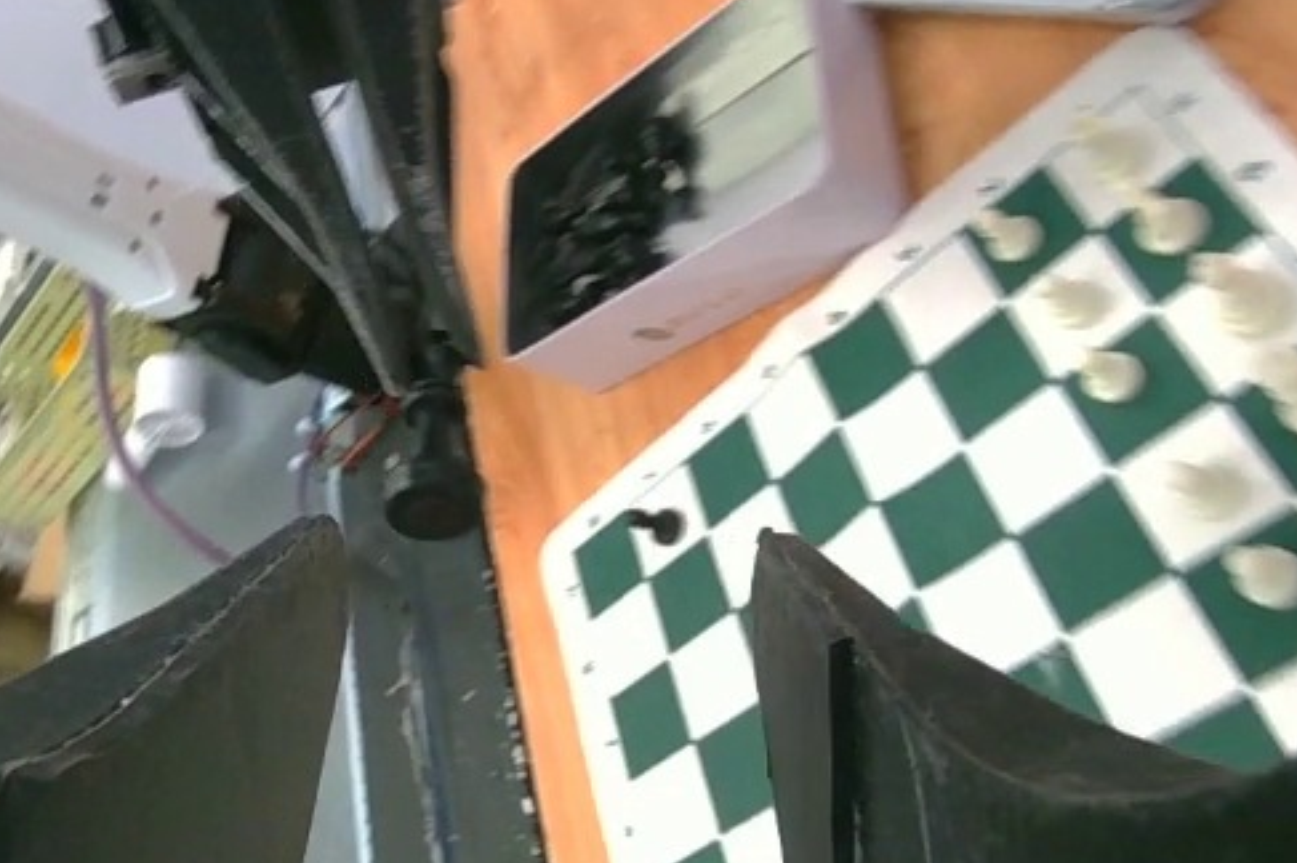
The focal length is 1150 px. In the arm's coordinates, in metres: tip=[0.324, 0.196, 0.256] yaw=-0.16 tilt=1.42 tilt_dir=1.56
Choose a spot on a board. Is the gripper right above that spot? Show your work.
Board: at (904, 435)
Spot straight below the gripper: (1214, 775)
Offset right in the picture ≈ -0.075 m
Offset up in the picture ≈ 0.127 m
Picture right, in the arm's axes = (cos(yaw), sin(yaw)) = (cos(-0.16), sin(-0.16)) = (0.987, -0.159)
Picture up, in the arm's axes = (-sin(yaw), cos(yaw)) = (0.159, 0.987)
Move = offset right × picture right + offset up × picture up = -0.075 × (0.987, -0.159) + 0.127 × (0.159, 0.987) = (-0.054, 0.137) m
Target = tip + move = (0.324, 0.196) + (-0.054, 0.137) = (0.270, 0.333) m
Length of the move = √((-0.054)² + 0.137²) = 0.147 m
Lined up (within 0.02 m)? 0.147 ≥ 0.02, so no
